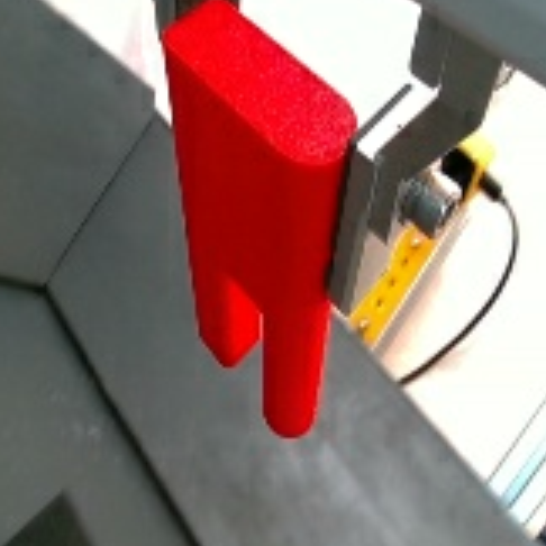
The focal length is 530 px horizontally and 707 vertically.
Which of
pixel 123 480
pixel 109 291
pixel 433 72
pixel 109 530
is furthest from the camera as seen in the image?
pixel 109 291

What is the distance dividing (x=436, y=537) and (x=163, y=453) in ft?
0.696

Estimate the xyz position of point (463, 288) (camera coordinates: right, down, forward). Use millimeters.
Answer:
(194, 12, 553)

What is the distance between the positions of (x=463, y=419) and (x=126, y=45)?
66.0 centimetres

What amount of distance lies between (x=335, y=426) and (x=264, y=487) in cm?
7.3

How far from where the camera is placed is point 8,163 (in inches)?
17.48

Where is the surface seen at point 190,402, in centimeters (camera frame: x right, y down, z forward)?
(-6.8, 8.0, 42.9)

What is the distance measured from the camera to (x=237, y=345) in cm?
18.3

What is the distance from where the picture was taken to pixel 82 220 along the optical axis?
51.7 cm

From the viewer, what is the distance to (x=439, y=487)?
41.7 cm

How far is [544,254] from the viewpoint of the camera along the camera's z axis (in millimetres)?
519

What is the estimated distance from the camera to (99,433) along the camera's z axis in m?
0.397

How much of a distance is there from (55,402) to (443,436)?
1.022 feet

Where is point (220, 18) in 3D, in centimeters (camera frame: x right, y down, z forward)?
(-1.3, -4.6, 13.0)

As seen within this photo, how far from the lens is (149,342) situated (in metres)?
0.454

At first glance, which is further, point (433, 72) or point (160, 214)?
point (160, 214)

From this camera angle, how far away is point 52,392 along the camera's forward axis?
39.0cm

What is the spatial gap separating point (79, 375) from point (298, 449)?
0.614ft

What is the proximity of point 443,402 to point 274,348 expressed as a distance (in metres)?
0.429

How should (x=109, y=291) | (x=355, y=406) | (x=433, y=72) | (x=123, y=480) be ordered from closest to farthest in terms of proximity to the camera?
(x=433, y=72)
(x=123, y=480)
(x=355, y=406)
(x=109, y=291)

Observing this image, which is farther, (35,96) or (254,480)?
(35,96)

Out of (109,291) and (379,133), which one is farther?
(109,291)

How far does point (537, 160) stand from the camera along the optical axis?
1.755 ft
